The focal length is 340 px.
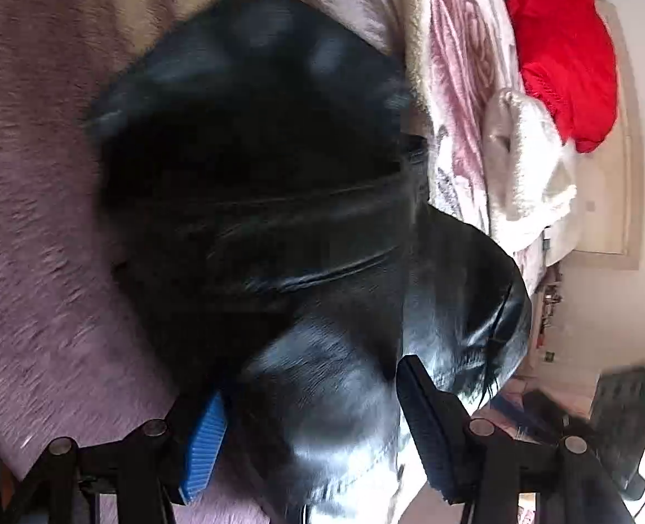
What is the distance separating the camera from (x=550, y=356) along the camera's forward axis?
1.586m

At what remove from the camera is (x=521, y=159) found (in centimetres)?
42.0

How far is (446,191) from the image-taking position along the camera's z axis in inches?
13.59

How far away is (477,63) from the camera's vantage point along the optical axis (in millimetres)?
436

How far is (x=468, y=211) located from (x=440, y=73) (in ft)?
0.581

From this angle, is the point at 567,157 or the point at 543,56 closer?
the point at 543,56

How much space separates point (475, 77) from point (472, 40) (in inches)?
2.90

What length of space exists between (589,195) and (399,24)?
1.500m

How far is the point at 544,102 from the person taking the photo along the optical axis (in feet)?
2.780

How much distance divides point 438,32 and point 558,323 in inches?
69.81

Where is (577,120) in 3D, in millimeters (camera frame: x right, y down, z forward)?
(948, -529, 911)

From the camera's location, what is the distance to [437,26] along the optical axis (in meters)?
0.321

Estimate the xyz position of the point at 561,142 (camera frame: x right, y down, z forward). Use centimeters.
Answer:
(89.1, -44.8, 97.5)

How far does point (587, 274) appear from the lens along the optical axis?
1338 mm

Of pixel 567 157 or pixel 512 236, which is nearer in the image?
pixel 512 236

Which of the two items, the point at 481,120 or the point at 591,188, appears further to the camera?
the point at 591,188

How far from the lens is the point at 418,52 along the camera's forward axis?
0.260 meters

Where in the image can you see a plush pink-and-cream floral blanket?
(9,184)

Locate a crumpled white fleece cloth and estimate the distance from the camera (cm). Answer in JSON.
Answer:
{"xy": [528, 173], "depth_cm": 43.6}
